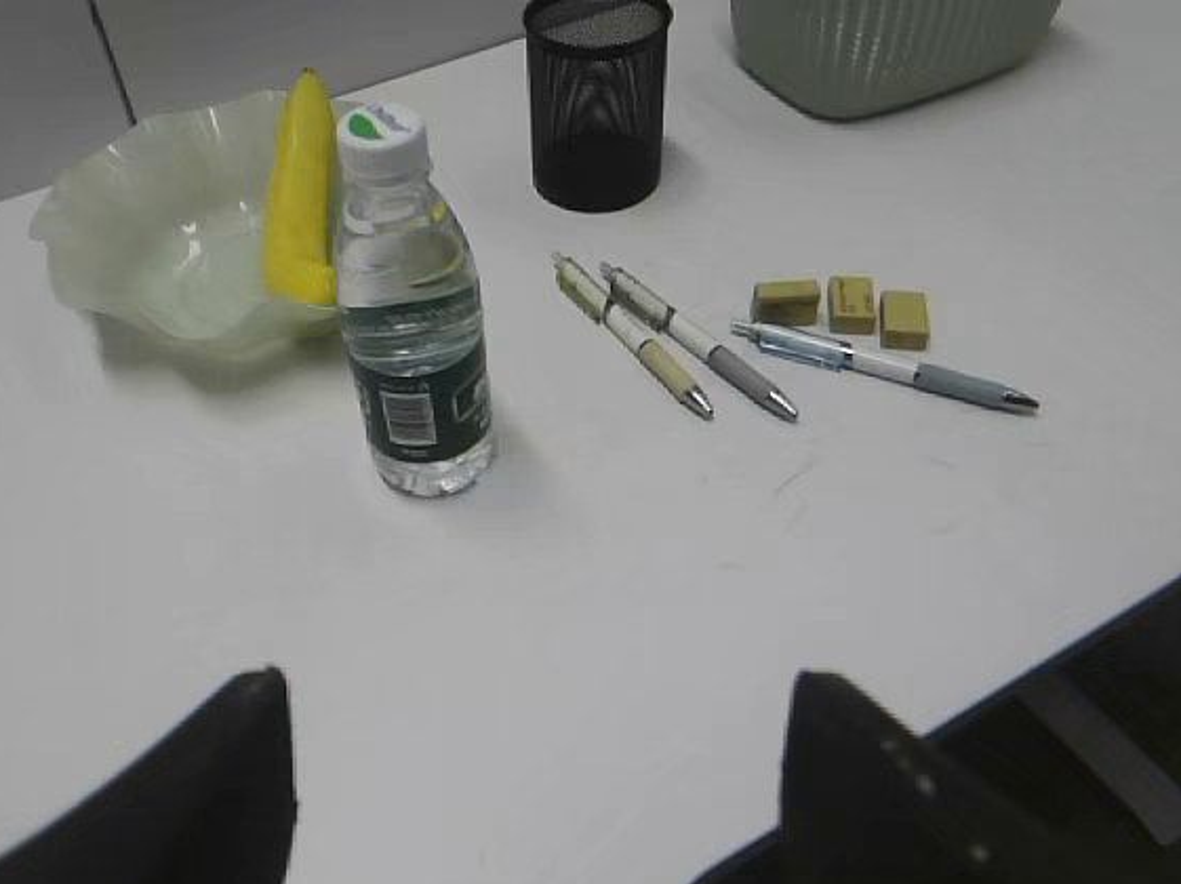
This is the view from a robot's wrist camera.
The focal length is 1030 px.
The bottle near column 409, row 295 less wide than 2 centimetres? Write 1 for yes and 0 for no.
0

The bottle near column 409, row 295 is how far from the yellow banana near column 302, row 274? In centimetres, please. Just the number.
14.8

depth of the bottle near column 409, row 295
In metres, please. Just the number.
0.392

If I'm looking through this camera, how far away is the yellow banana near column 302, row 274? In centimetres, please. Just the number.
52.1

